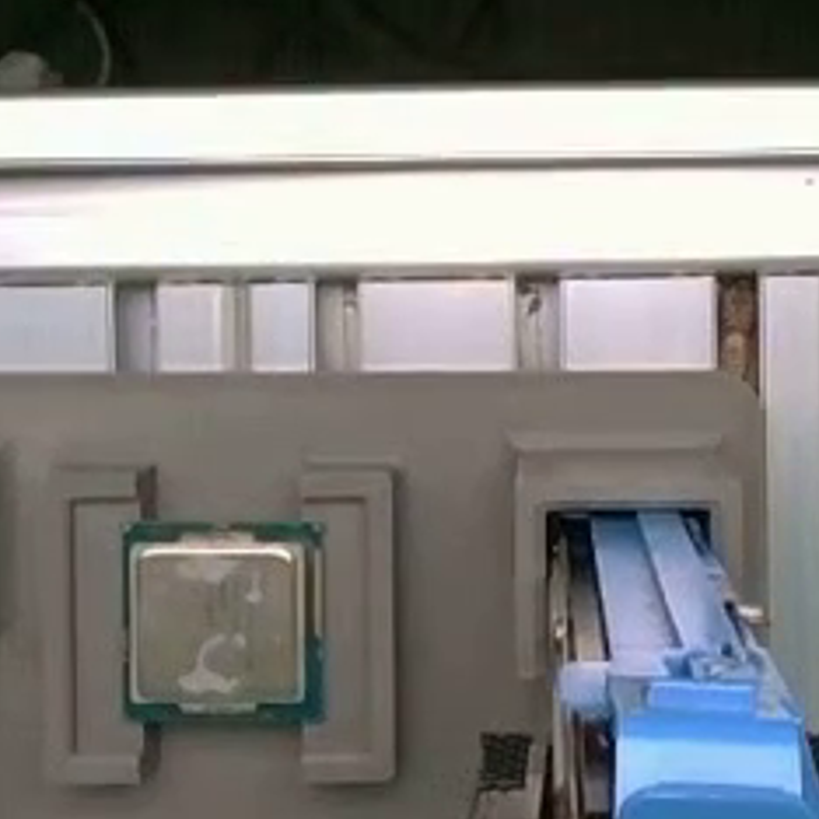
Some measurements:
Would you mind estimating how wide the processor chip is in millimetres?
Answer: roughly 35 mm
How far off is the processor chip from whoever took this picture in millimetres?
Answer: roughly 255 mm
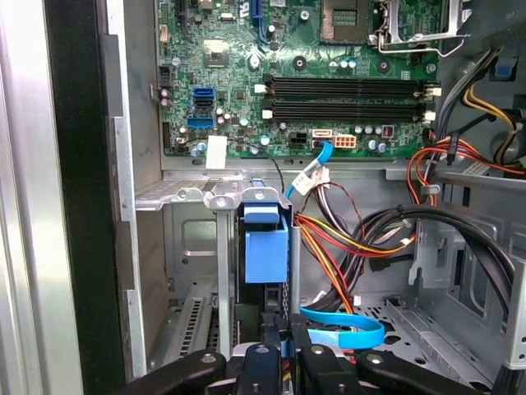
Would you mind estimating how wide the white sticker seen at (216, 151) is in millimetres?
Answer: roughly 14 mm
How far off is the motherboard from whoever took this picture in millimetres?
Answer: roughly 275 mm
